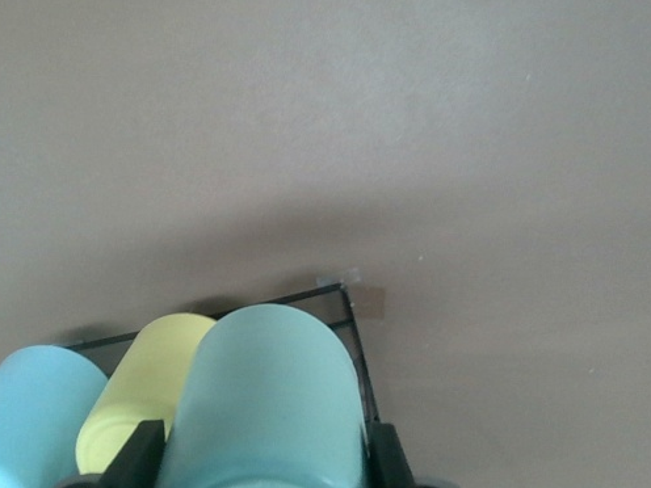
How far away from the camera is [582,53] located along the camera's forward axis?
1.093 ft

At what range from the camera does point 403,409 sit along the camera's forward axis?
380 mm

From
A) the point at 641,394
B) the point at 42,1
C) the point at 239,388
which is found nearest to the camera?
the point at 239,388

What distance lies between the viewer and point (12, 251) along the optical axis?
357 mm

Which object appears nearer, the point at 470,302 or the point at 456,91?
the point at 456,91

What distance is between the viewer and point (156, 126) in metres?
0.342

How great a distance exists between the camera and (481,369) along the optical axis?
37.3 cm

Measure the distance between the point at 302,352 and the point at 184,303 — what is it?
0.206 metres

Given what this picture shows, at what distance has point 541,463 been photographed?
38.8 cm

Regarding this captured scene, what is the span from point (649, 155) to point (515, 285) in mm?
120

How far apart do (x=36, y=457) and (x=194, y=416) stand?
129 mm

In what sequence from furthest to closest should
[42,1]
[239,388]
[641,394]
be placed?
[641,394], [42,1], [239,388]

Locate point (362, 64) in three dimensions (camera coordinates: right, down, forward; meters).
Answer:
(0.024, -0.116, 0.335)

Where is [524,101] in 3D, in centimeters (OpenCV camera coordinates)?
(12.9, -9.3, 33.9)

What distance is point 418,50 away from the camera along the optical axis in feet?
1.092

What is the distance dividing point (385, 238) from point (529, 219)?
99mm

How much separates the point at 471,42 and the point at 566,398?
261mm

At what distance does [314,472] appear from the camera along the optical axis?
0.127m

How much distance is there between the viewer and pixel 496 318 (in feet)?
1.202

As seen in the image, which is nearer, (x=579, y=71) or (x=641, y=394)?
(x=579, y=71)

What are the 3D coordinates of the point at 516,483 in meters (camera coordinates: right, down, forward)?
(0.148, 0.186, 0.391)

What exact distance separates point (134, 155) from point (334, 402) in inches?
9.94

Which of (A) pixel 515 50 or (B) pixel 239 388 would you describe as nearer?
(B) pixel 239 388
